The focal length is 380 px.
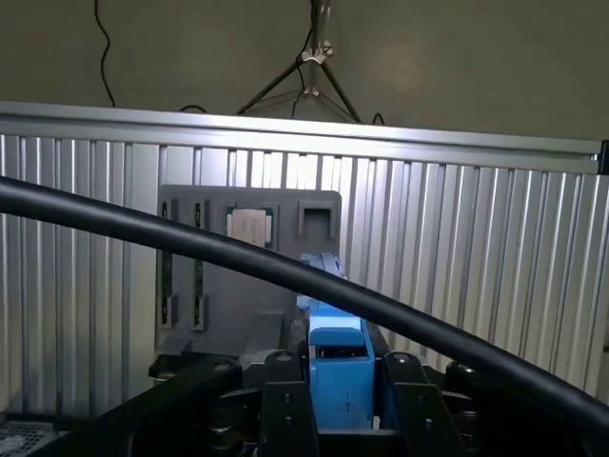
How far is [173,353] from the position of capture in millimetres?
398

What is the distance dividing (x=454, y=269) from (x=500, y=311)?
3.07 inches

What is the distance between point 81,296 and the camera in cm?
43.8

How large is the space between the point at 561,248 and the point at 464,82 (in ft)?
3.342

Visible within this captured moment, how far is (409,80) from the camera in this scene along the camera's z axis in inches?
49.81

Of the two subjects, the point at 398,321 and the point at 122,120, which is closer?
the point at 398,321

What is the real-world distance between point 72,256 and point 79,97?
41.30 inches

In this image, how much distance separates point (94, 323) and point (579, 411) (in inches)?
19.04

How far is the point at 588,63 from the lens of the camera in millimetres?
1283

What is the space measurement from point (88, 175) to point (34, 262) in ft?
0.401

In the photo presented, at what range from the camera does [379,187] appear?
42.9 centimetres

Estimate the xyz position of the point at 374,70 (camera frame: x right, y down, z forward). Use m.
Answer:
(0.237, -0.547, 1.260)

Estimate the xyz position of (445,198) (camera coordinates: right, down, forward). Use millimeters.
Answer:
(164, -39, 432)

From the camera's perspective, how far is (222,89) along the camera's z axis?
1.241 m

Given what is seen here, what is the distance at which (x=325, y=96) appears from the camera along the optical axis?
1191 mm

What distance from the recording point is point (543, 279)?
0.441 meters

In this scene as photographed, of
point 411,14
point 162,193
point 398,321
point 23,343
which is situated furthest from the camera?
point 411,14

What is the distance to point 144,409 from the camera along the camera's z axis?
0.271 ft

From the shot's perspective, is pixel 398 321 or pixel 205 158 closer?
pixel 398 321

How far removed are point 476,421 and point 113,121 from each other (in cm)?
44.8

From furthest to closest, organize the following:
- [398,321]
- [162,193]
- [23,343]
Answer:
[23,343], [162,193], [398,321]

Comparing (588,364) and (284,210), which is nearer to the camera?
(284,210)

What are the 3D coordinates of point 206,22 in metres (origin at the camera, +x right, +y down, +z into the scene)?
(-0.326, -0.698, 1.232)
